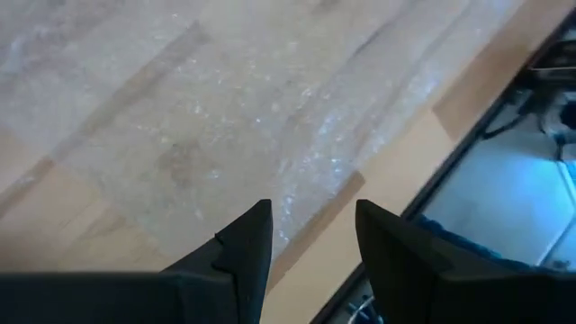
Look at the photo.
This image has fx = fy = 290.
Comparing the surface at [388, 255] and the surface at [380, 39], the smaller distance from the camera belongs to the surface at [388, 255].
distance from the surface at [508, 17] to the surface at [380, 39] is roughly 154 mm
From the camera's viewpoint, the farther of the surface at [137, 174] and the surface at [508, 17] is the surface at [508, 17].
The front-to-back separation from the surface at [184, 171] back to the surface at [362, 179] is 54 mm.
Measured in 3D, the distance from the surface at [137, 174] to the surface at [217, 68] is 84 mm.
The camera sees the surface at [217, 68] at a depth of 189 mm.
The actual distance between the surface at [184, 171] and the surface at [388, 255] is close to 150 mm.
